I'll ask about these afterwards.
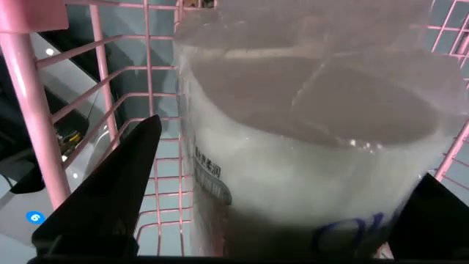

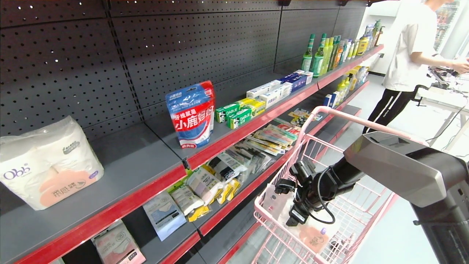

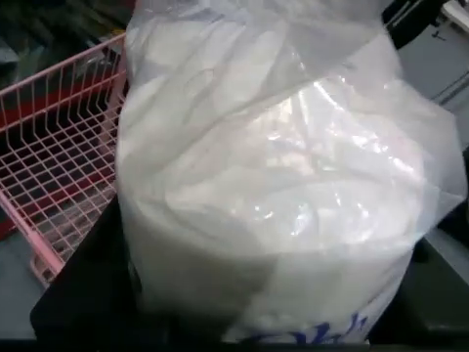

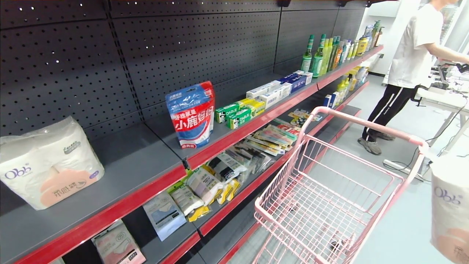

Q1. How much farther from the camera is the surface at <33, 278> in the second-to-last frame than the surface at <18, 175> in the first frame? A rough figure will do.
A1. 29 centimeters

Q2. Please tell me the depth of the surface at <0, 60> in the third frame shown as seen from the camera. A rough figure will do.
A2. 66 centimeters

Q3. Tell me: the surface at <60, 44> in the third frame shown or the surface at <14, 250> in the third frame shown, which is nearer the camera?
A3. the surface at <60, 44> in the third frame shown

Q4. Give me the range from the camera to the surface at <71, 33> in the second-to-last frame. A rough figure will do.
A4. 81 centimeters

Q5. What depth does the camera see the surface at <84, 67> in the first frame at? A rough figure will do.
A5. 54 centimeters

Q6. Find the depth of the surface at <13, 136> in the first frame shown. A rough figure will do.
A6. 61 centimeters

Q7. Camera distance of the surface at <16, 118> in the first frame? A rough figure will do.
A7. 59 centimeters

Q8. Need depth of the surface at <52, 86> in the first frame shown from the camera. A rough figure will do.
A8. 53 centimeters

